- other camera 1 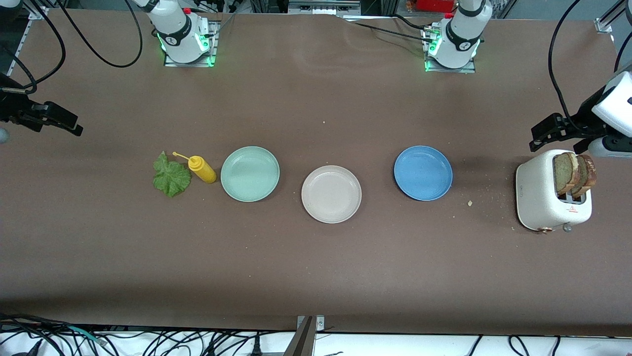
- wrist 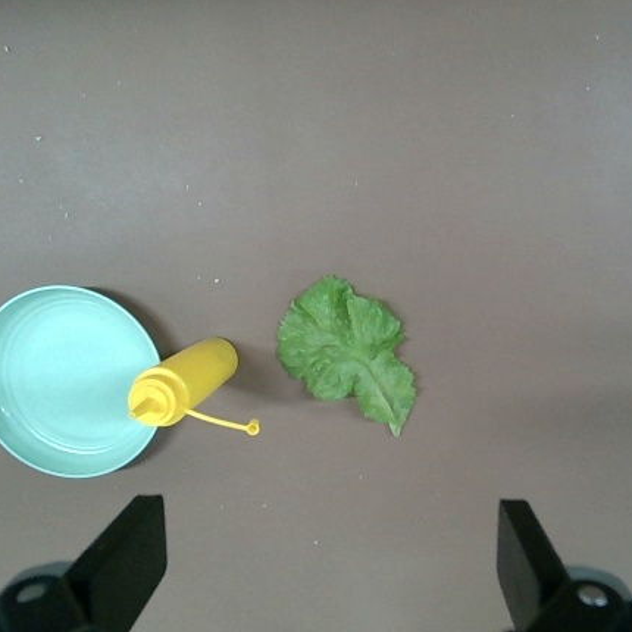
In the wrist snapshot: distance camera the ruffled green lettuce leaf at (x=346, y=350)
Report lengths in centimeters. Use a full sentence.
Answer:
Looking through the camera, the ruffled green lettuce leaf at (x=346, y=350) is about 55.8 centimetres away.
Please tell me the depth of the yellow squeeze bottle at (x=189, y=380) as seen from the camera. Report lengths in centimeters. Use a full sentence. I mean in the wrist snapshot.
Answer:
The yellow squeeze bottle at (x=189, y=380) has a depth from the camera of 45.4 centimetres.
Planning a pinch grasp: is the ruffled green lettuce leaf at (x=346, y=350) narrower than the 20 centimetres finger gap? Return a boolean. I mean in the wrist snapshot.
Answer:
true
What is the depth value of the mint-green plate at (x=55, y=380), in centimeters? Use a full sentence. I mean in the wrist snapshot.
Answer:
The distance from the camera to the mint-green plate at (x=55, y=380) is 58.4 centimetres.
